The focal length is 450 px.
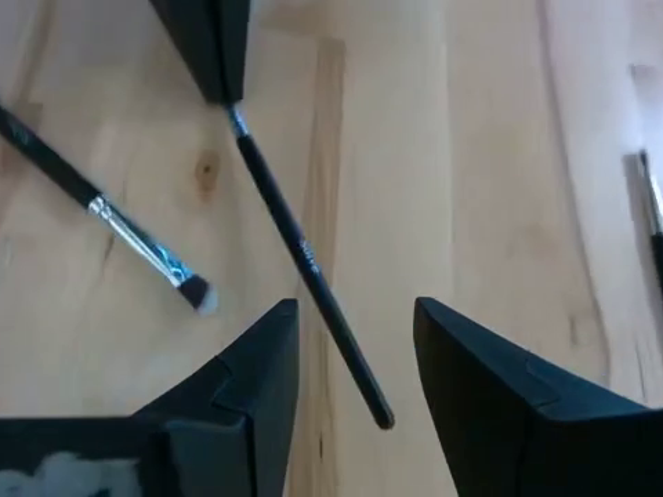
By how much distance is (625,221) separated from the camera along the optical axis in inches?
7.11

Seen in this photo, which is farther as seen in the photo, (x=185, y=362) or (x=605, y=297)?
(x=605, y=297)

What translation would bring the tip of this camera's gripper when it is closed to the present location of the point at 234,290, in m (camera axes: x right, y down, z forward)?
(-0.041, -0.003, 0.040)

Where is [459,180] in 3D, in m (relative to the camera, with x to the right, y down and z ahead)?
(0.050, -0.027, 0.175)

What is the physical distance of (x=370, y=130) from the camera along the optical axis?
0.18 m

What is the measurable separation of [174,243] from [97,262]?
25 mm

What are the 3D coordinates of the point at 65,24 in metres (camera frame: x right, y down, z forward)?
(-0.104, -0.088, 0.171)

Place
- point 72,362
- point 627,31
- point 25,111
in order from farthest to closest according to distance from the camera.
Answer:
point 627,31 → point 25,111 → point 72,362

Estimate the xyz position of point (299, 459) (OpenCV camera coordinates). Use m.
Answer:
(-0.010, 0.064, 0.137)

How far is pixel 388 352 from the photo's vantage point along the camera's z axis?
0.495 feet

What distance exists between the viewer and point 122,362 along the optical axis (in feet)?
0.45

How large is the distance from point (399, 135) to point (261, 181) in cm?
5.8

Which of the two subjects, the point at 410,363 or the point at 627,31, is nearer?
the point at 410,363

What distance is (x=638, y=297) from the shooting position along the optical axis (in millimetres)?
171

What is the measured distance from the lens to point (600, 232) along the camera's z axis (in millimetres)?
177

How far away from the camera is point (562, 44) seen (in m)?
0.20

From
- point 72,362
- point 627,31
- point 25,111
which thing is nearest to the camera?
point 72,362

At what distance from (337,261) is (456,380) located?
81 millimetres

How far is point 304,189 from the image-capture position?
6.46 inches

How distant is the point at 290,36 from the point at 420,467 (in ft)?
0.55

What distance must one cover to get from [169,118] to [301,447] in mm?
124

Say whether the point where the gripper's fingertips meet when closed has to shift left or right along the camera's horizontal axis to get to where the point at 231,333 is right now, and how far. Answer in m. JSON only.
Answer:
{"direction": "left", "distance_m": 0.041}

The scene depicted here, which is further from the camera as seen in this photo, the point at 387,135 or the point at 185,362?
the point at 387,135

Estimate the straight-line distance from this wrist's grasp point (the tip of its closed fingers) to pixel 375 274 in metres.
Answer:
0.05

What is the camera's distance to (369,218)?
164 mm

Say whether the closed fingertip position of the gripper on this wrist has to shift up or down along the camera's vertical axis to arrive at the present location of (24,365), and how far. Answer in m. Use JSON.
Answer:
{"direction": "down", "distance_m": 0.018}

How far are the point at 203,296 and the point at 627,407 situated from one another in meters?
0.12
